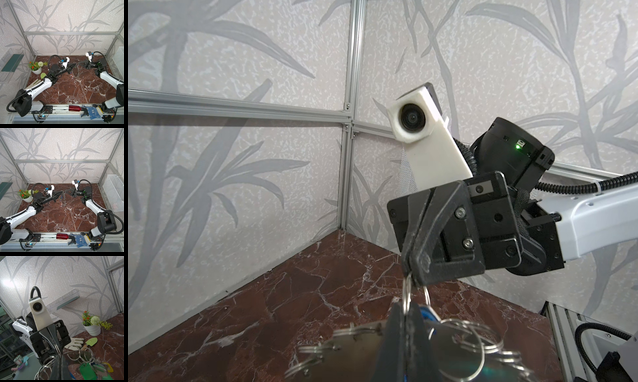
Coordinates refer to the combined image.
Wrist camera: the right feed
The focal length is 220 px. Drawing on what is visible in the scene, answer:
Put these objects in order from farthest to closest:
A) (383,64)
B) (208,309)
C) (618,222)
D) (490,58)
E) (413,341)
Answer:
(383,64) → (490,58) → (208,309) → (618,222) → (413,341)

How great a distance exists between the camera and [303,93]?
2.050 feet

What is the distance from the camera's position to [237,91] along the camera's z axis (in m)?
0.493

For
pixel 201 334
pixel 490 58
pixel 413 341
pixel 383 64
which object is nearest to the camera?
pixel 413 341

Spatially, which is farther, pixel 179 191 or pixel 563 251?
pixel 179 191

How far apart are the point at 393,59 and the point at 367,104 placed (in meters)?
0.151

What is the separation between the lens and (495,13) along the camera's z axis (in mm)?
528

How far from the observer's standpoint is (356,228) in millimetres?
901

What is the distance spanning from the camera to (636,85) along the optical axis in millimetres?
426

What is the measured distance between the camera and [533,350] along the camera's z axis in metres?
0.468

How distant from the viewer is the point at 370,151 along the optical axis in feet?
2.596

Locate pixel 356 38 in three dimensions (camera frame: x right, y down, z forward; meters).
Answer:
(-0.078, -0.448, 0.702)

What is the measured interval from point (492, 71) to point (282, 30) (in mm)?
521

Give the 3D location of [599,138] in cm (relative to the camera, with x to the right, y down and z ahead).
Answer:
(51.5, -11.8, 47.3)

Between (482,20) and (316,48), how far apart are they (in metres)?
0.445

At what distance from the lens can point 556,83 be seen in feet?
1.624

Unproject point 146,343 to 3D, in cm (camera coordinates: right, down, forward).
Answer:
(-41.6, 25.3, 44.3)

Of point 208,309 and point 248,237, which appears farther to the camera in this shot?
point 248,237

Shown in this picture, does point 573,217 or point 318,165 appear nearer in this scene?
point 573,217

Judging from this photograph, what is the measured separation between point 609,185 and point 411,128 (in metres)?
0.231

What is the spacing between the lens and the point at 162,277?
0.468 metres

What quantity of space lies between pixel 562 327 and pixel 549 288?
3.90 inches

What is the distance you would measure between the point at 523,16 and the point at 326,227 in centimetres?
83.1
